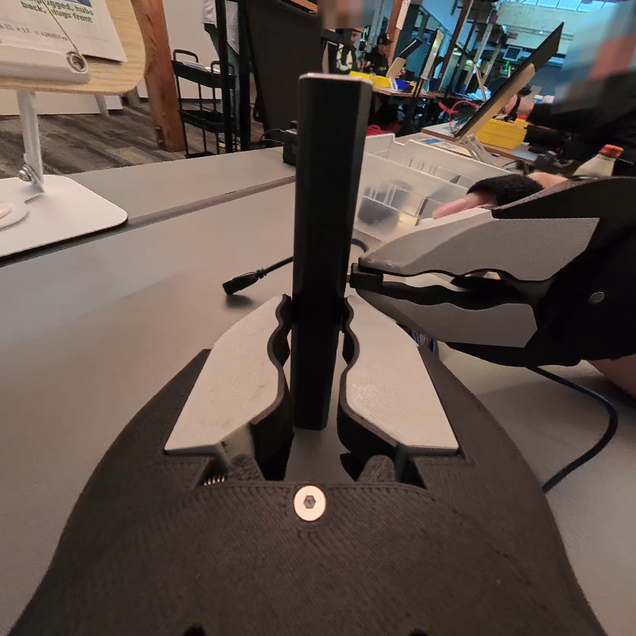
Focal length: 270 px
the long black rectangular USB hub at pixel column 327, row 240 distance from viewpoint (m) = 0.11
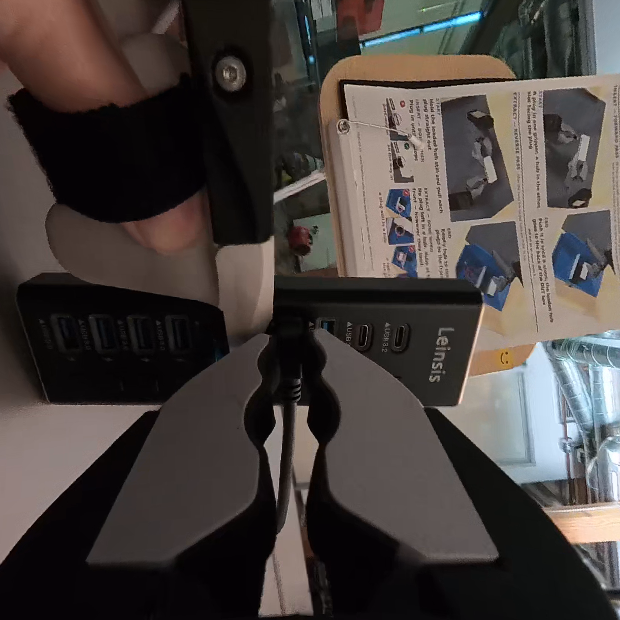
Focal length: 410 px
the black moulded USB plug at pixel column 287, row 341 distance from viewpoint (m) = 0.14
